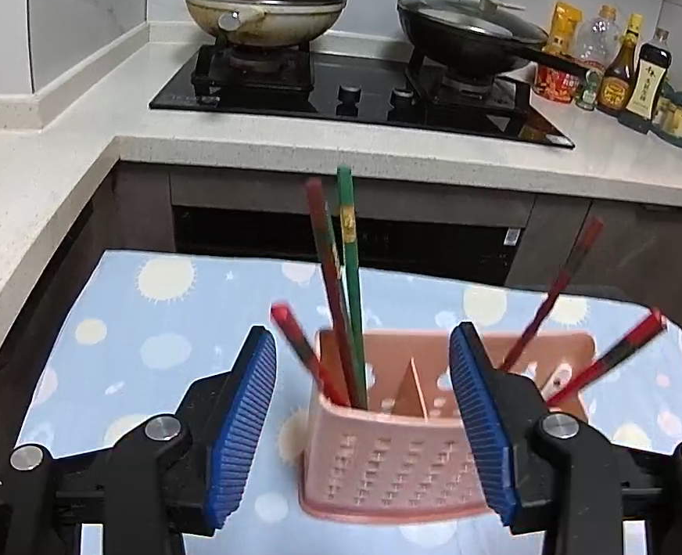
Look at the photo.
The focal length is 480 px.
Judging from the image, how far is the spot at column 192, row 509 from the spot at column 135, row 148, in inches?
26.0 inches
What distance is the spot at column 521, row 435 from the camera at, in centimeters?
8.0 centimeters
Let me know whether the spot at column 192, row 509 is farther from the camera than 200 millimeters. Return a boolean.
false
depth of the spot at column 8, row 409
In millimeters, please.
364 millimeters
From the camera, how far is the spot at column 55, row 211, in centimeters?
45.9 centimeters
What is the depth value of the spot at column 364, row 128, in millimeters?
731 millimeters
